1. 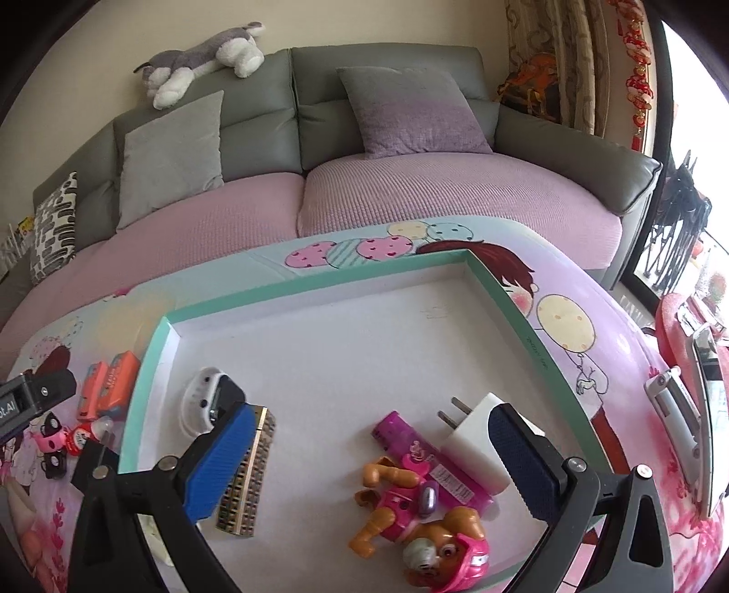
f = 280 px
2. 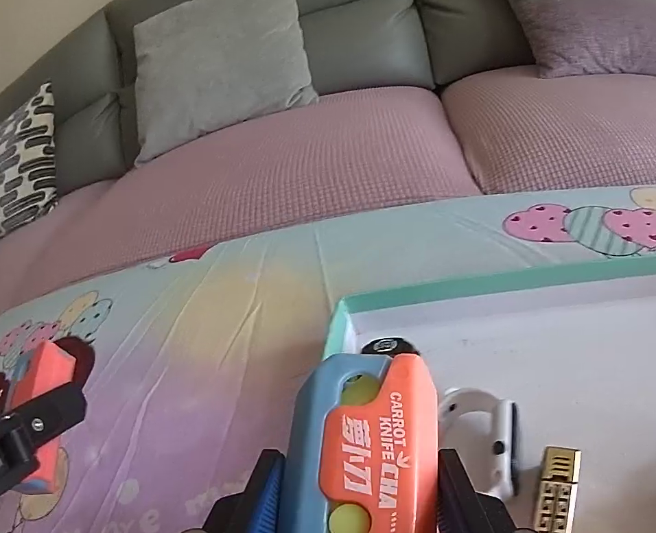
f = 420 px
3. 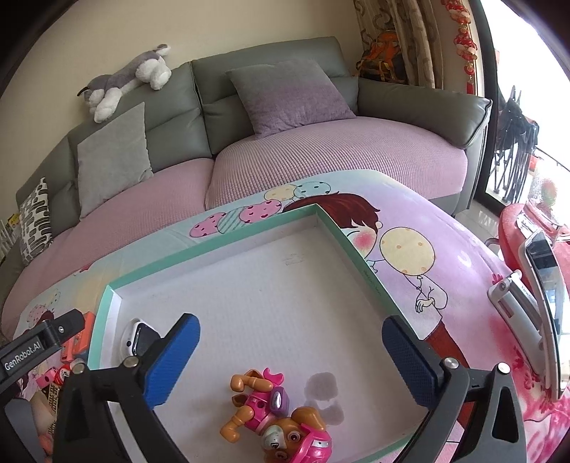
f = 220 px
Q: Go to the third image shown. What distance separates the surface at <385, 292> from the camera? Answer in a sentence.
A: Its depth is about 5.8 inches.
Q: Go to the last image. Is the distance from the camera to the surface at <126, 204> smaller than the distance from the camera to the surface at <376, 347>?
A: nope
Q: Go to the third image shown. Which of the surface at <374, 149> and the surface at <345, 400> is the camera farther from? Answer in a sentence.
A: The surface at <374, 149> is further.
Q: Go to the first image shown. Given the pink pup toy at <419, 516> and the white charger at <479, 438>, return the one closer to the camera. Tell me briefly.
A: the pink pup toy
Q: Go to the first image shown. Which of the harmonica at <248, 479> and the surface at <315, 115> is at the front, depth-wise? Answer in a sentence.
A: That's the harmonica at <248, 479>.
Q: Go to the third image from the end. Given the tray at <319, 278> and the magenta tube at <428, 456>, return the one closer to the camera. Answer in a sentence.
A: That's the magenta tube.
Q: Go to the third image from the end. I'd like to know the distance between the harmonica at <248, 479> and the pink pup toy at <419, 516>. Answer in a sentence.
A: I'd say 3.5 inches.
